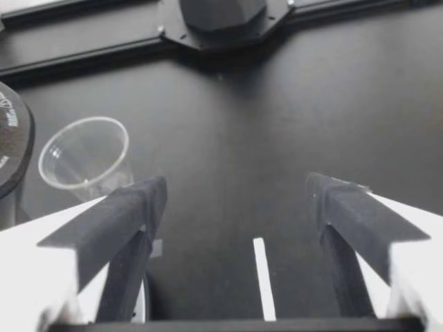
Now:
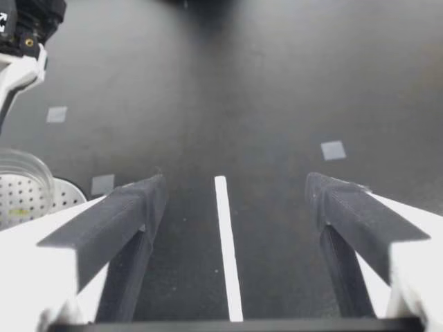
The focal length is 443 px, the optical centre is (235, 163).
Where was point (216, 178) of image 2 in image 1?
[254, 240]
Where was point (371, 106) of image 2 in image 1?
[397, 166]
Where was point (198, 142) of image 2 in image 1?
[236, 205]
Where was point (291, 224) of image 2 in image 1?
[326, 283]
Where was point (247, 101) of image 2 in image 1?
[280, 165]
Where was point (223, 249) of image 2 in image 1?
[264, 308]
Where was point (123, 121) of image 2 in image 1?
[168, 188]
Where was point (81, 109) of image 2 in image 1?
[130, 178]
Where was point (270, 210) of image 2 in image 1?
[307, 270]
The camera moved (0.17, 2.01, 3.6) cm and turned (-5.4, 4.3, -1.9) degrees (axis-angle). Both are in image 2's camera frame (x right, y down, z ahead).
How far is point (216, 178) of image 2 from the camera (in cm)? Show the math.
Same point in image 1: (254, 240)
Lens distortion: small
Corrected for the turn = (254, 240) rotated by (5.4, -4.3, 1.9) degrees = (219, 198)
Shift in y = 198 − 178 = 20 px
Pixels from centre = 198 − 163 = 35 px
Depth = (focal length × move down − pixels from centre × move ahead) ÷ shift = (443 × 2.01 − 35 × 3.6) ÷ 20 = (890.43 − 126) ÷ 20 = 764.43 ÷ 20 = 38.2 cm
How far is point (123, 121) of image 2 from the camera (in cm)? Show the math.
Same point in image 1: (168, 188)
Lens distortion: small
Corrected for the turn = (168, 188) rotated by (5.4, -4.3, 1.9) degrees = (133, 143)
Shift in y = 143 − 121 = 22 px
Pixels from centre = 143 − 163 = -20 px
Depth = (focal length × move down − pixels from centre × move ahead) ÷ shift = (443 × 2.01 − (-20) × 3.6) ÷ 22 = (890.43 − (-72)) ÷ 22 = 962.43 ÷ 22 = 43.7 cm
